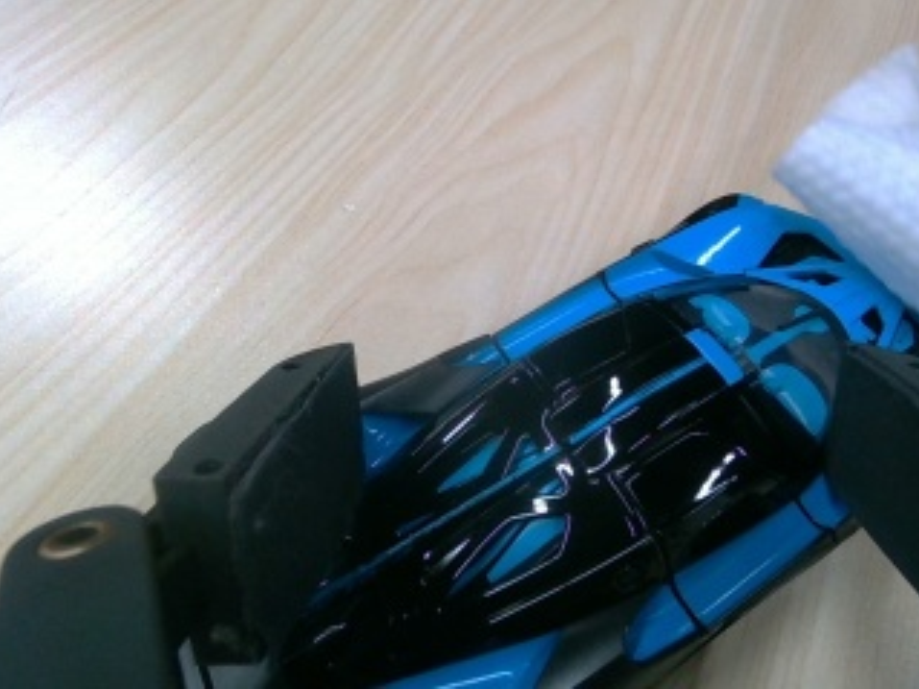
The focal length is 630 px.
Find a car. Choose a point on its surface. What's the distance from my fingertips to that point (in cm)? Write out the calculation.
Where the fingertips would meet: pixel (589, 385), depth ≈ 11.4 cm
Car: pixel (600, 500), depth ≈ 8.9 cm
Ahead = object depth − fingertip depth = 8.9 − 11.4 = -2.5 cm
Right of the fingertips ≈ -0.1 cm
Down from the fingertips ≈ 1.5 cm
Total distance = √(ahead² + right² + down²) = √((-2.5)² + (-0.1)² + 1.5²) = 2.9 cm
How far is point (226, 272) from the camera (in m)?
0.16
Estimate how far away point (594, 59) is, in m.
0.21
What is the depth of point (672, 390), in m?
0.10
